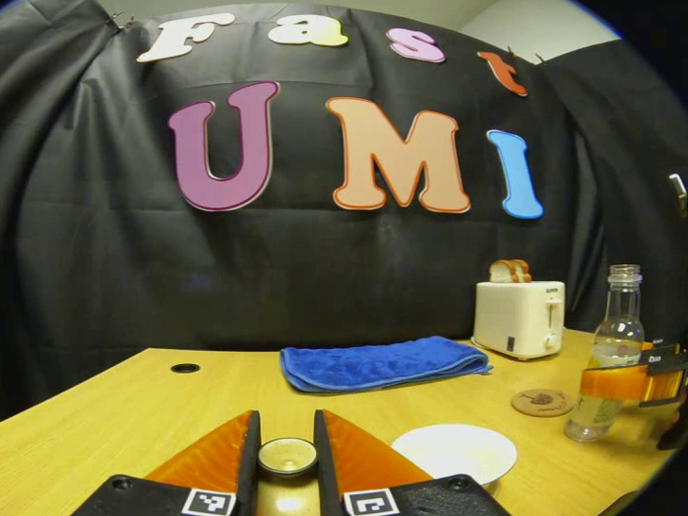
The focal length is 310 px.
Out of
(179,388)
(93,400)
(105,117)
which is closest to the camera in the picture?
(93,400)

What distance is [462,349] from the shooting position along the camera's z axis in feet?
1.617

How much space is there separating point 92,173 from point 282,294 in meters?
0.565

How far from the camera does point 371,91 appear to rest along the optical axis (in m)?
0.680

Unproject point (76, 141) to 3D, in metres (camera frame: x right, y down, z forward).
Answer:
(-0.610, -0.348, 0.461)

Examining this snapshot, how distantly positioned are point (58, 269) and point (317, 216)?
604mm

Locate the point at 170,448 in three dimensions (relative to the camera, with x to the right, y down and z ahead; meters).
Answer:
(-0.151, 0.199, 0.189)

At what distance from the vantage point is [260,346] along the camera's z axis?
608mm

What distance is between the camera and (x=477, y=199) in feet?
2.332

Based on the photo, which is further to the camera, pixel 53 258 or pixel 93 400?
pixel 53 258

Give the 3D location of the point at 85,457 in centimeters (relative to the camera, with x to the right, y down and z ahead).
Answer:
(-21.1, 19.4, 12.8)

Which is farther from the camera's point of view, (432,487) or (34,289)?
(34,289)

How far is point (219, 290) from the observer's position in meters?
0.595

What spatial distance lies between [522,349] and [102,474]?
2.074 ft

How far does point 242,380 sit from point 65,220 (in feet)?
1.852

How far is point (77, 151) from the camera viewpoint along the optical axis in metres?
0.466

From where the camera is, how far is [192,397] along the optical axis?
12.85 inches

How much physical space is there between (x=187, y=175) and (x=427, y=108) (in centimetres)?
63.2

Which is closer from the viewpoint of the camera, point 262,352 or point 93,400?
point 93,400

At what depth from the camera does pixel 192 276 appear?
584mm

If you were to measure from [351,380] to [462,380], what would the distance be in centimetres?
17.8

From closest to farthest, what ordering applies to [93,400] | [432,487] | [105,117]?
[432,487] < [93,400] < [105,117]

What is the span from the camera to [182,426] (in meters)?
0.238
